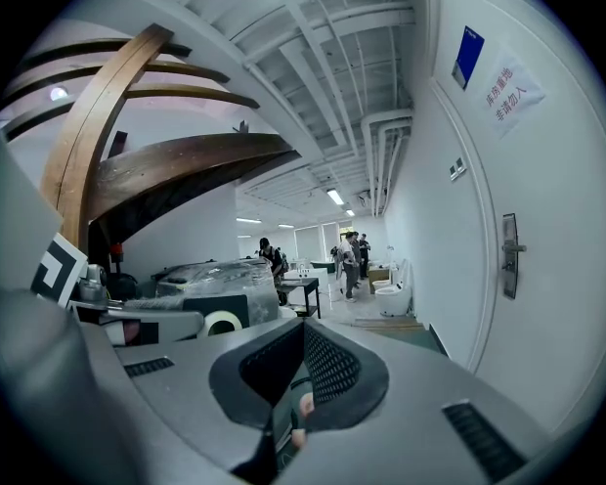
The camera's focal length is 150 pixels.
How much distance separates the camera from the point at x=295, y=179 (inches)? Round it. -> That's 110 inches.
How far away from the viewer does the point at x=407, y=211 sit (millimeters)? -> It's about 2092 millimeters away.
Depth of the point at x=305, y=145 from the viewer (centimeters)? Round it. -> Somewhere near 156 centimeters.
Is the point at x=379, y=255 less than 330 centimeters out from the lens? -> no
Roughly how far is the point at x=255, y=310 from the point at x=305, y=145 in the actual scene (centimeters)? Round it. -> It's about 184 centimeters.
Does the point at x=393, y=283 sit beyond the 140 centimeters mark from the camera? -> yes
